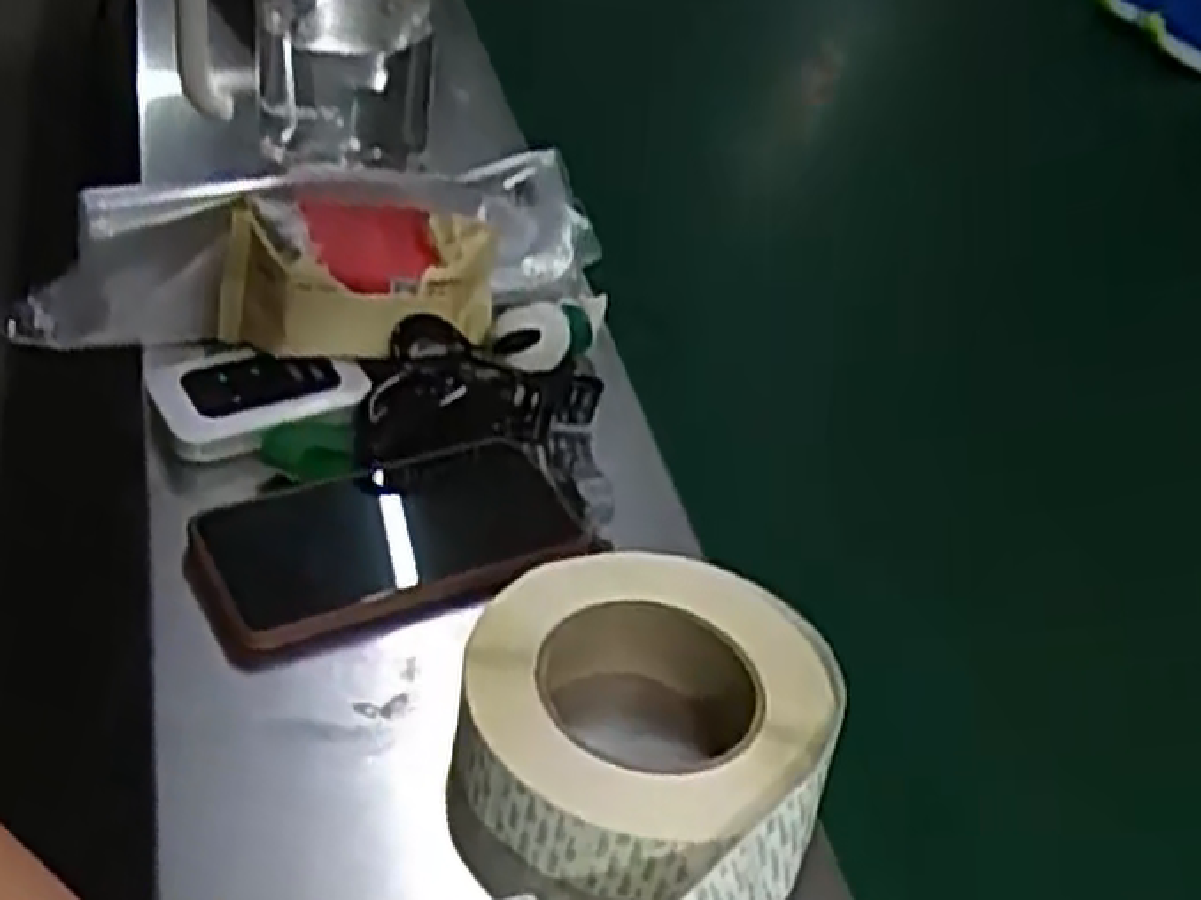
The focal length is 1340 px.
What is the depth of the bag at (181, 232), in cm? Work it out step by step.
Opposite edges: (7, 314), (599, 247)
True size ≈ 28.7 cm
Size in pixels = √((599 - 7)² + (314 - 247)²) = 596 px
Depth = focal length × true size / size in pixels = 1340 × 28.7 / 596 = 64.5 cm
